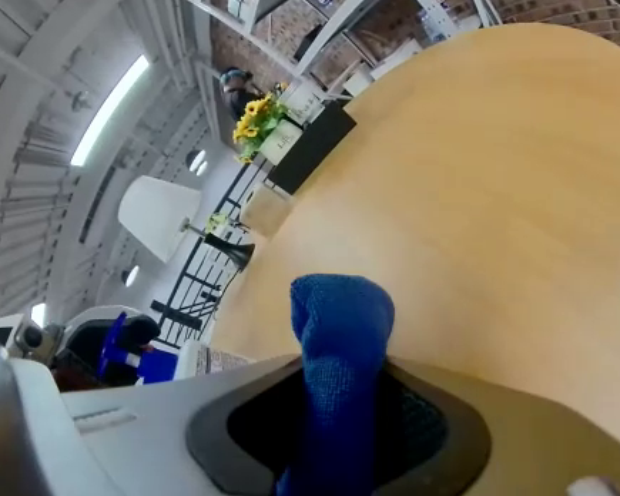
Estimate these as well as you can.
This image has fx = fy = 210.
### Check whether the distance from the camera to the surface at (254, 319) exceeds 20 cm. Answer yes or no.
yes

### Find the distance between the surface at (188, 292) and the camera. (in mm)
It's roughly 3461 mm from the lens.

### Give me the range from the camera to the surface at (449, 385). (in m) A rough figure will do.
It's about 0.06 m away.

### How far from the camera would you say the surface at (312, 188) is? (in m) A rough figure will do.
About 0.46 m from the camera.

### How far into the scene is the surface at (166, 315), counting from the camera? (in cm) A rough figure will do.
339 cm from the camera.

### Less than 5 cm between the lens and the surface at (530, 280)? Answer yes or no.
no

